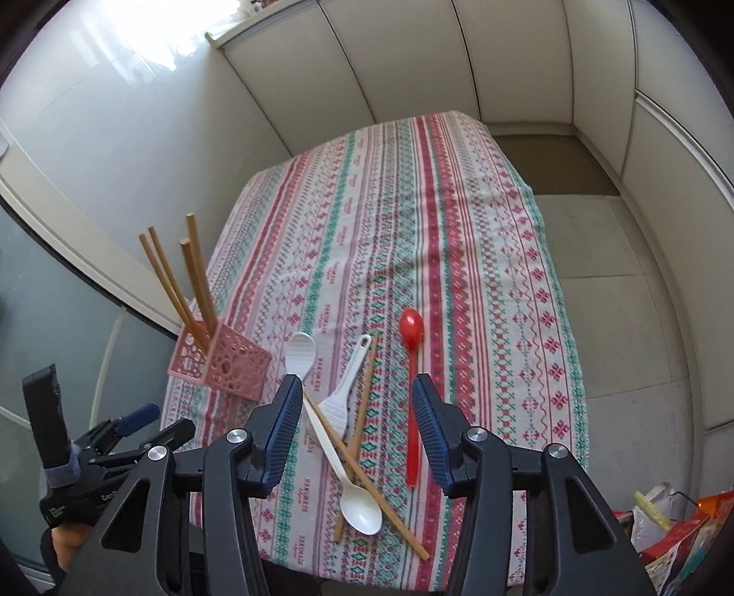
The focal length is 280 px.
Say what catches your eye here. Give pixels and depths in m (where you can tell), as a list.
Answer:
- white spoon (353, 495): 0.232 m
- pink lattice basket (220, 362): 0.275 m
- cloth (413, 206): 0.391 m
- white rice paddle (300, 351): 0.341 m
- red spoon (411, 381)

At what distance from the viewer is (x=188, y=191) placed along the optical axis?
61.4cm

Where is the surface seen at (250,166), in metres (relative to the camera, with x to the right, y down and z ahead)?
(-0.383, -0.506, 0.849)

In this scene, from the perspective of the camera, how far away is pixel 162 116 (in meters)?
0.481

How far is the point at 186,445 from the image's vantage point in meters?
0.334

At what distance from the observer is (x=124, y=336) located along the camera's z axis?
1.201 ft

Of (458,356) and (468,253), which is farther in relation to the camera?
(468,253)

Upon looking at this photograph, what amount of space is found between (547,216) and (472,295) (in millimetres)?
603

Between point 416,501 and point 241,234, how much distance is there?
55.2cm

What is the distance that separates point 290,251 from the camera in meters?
0.452

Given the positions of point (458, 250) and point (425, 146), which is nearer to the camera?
point (458, 250)

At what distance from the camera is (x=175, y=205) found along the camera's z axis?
22.77 inches

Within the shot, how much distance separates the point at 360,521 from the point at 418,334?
20.2cm

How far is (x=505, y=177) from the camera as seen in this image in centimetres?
35.9

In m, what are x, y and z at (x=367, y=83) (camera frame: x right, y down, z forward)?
(0.030, -0.798, 0.758)

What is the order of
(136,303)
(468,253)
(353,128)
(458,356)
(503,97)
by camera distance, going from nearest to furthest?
(458,356), (468,253), (136,303), (503,97), (353,128)

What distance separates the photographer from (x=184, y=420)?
0.186m

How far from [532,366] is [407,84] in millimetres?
984
